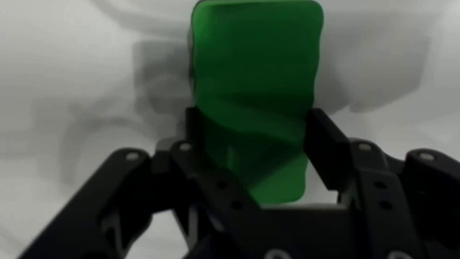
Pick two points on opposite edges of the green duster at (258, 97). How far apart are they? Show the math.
True size: about 5.5 cm
Endpoints: (193, 95), (313, 100)
Size in the image = sqrt((313 - 193)^2 + (100 - 95)^2) = 120 px
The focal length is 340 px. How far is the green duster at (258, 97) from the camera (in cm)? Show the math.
Depth = focal length * true size / size in the image = 340 * 5.5 / 120 = 15.6 cm
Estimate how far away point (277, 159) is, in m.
0.167
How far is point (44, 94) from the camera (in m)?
0.166
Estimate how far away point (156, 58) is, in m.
0.163
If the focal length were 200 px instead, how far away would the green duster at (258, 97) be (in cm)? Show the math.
Depth = focal length * true size / size in the image = 200 * 5.5 / 120 = 9.2 cm
